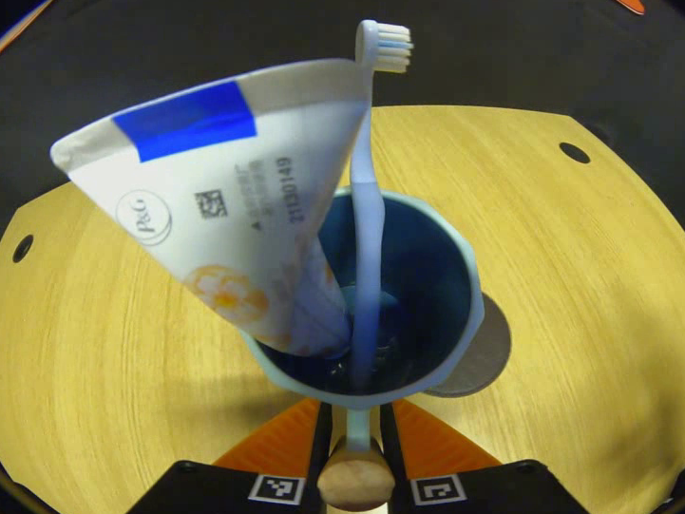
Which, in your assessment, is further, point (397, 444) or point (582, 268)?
point (582, 268)

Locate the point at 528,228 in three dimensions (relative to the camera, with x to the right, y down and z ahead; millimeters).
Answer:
(191, -35, 270)

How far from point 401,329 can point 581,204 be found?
0.328m

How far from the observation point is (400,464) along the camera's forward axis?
0.249ft

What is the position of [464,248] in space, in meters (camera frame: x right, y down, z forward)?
(0.042, -0.004, 0.099)

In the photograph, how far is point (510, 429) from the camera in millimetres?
163

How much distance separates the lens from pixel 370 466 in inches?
2.87

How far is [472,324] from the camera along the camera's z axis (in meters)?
0.090

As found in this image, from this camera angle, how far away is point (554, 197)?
0.301 metres

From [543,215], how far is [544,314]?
0.139m

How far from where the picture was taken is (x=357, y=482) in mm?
67

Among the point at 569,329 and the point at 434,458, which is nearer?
the point at 434,458

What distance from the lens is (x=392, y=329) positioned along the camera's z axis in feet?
0.535

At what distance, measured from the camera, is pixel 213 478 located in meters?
0.060

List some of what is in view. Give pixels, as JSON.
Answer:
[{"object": "cup", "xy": [403, 298]}]

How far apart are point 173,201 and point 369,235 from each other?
0.235 feet

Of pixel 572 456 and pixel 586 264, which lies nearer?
pixel 572 456

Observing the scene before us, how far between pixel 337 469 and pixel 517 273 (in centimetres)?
24.1
